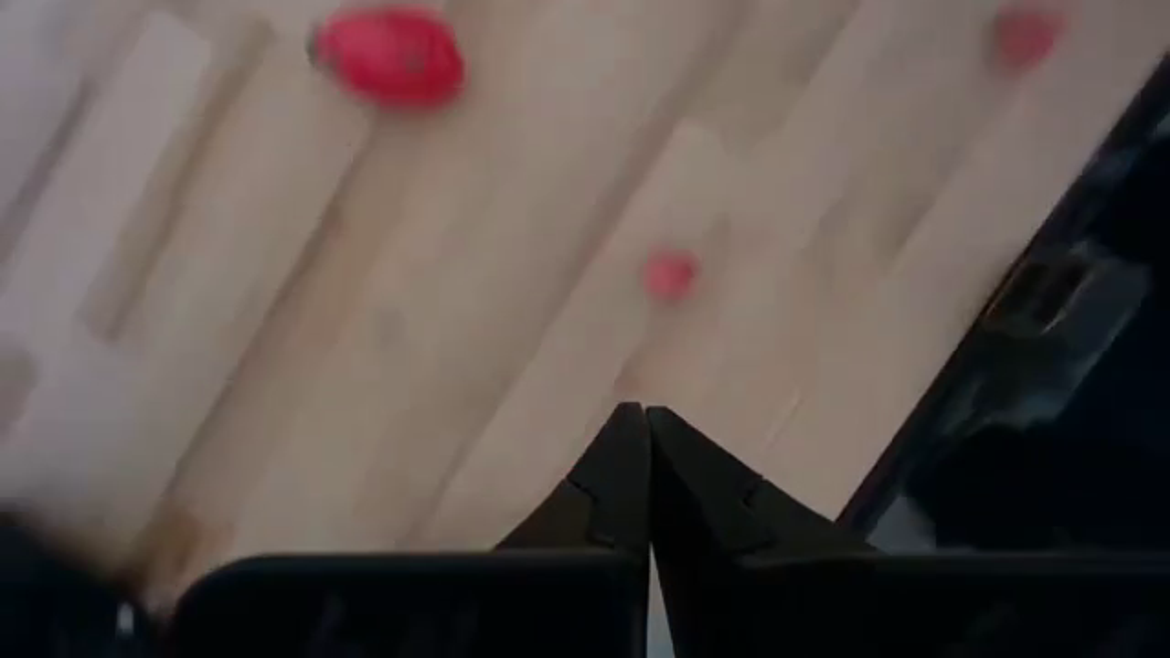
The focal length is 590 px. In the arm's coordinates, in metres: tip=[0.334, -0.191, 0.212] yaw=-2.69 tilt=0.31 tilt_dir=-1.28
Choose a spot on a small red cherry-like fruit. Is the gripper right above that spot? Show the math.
Small red cherry-like fruit: pixel (388, 48)
Where the gripper would land: (588, 350)
Gap right in the image: about -0.096 m
Gap up in the image: about 0.144 m
Image right, in the arm's axes = (cos(yaw), sin(yaw)) = (cos(-2.69), sin(-2.69)) = (-0.900, -0.436)
Image up, in the arm's axes = (-sin(yaw), cos(yaw)) = (0.436, -0.900)
Move = gap right * image right + gap up * image up = -0.096 * (-0.900, -0.436) + 0.144 * (0.436, -0.900) = (0.149, -0.088) m
Target = tip + move = (0.334, -0.191) + (0.149, -0.088) = (0.483, -0.279) m
Length of the move = sqrt(0.149^2 + (-0.088)^2) = 0.173 m
Lined up (within 0.02 m)? 0.173 >= 0.02, so no
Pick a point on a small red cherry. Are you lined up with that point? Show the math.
Small red cherry: pixel (671, 265)
Where the gripper would land: (588, 350)
Gap right in the image: about 0.046 m
Gap up in the image: about 0.047 m
Image right, in the arm's axes = (cos(yaw), sin(yaw)) = (cos(-2.69), sin(-2.69)) = (-0.900, -0.436)
Image up, in the arm's axes = (-sin(yaw), cos(yaw)) = (0.436, -0.900)
Move = gap right * image right + gap up * image up = 0.046 * (-0.900, -0.436) + 0.047 * (0.436, -0.900) = (-0.021, -0.062) m
Target = tip + move = (0.334, -0.191) + (-0.021, -0.062) = (0.313, -0.253) m
Length of the move = sqrt((-0.021)^2 + (-0.062)^2) = 0.065 m
Lined up (within 0.02 m)? 0.065 >= 0.02, so no
